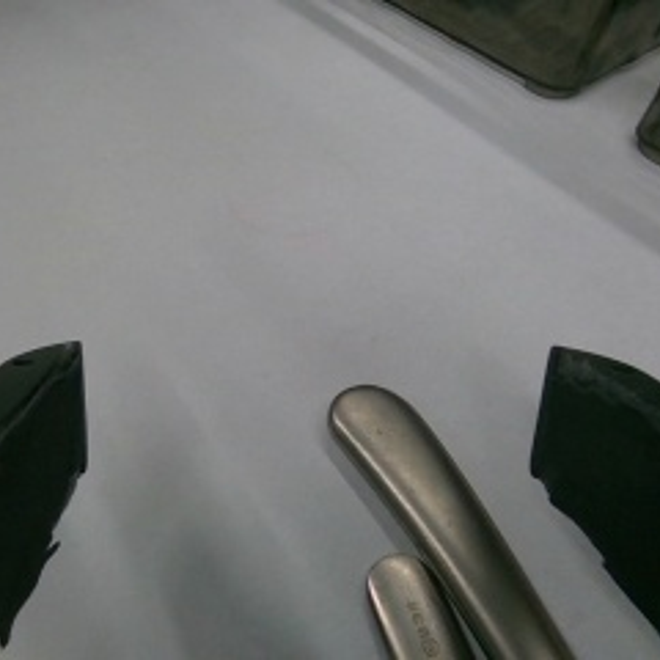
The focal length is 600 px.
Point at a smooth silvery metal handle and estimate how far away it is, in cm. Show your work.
Position in the image: (397, 455)
Edges: (420, 549), (481, 507)
Apparent size = √((481 − 420)² + (549 − 507)²) = 74 px
Actual size ≈ 1.4 cm
Depth = focal length × actual size / apparent size = 600 × 1.4 / 74 = 11.4 cm
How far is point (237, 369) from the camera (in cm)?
13.9
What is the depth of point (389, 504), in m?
0.12
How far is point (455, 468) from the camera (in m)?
0.12
